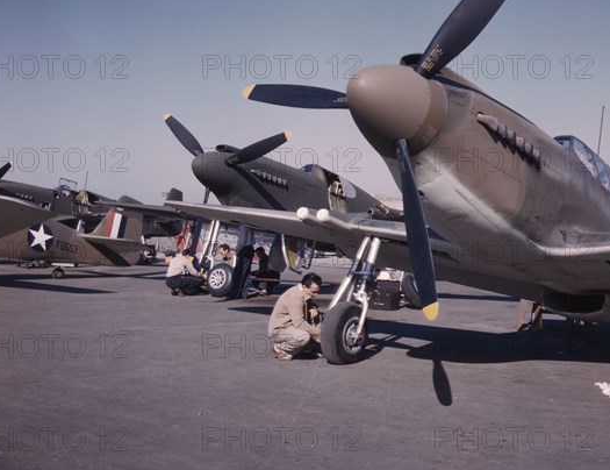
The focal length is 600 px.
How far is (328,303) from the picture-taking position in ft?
49.1

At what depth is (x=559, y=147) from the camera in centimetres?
649

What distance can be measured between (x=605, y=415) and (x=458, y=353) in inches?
124

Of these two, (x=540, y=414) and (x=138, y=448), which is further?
(x=540, y=414)

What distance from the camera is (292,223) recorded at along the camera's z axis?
9.32m

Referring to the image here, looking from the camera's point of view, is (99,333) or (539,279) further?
(99,333)

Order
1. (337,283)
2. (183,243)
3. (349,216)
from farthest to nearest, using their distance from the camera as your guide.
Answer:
(183,243)
(337,283)
(349,216)

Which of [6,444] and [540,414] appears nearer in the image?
[6,444]

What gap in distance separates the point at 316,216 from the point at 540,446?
175 inches

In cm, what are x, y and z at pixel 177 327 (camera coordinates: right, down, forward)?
(-212, 153, 1001)

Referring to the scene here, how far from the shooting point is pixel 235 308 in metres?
13.0

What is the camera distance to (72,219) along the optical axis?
27.8 metres

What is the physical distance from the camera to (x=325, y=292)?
18091 millimetres

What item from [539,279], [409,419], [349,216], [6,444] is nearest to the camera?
[6,444]

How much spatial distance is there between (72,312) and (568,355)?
879 cm

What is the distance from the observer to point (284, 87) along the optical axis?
669 centimetres

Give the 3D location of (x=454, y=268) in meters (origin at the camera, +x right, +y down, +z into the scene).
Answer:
(2.01, 0.44, 7.98)

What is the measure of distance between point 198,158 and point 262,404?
9479 millimetres

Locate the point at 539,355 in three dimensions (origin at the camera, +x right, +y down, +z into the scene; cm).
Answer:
(342, 175, 867)

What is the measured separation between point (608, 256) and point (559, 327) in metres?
6.85

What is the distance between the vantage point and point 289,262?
14.7 m

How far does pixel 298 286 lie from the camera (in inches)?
313

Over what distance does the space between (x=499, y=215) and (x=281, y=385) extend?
2764 millimetres
